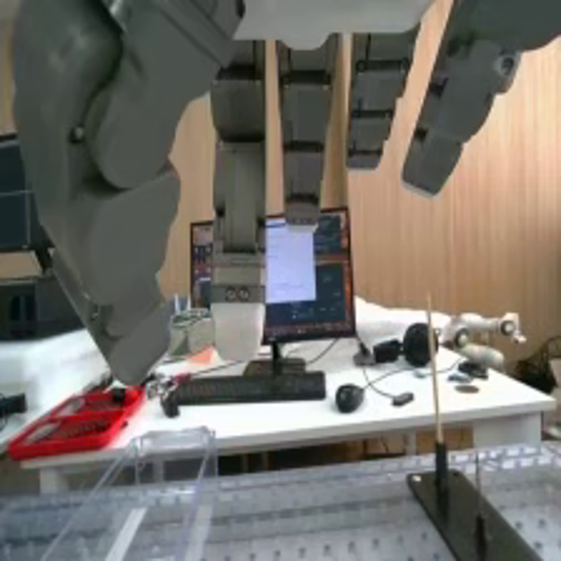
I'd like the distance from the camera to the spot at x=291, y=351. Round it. ~1.3 m
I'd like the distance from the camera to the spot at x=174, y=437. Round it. ~0.4 m
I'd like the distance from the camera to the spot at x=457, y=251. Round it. ~2.6 m
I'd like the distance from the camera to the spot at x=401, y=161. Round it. ~2.6 m
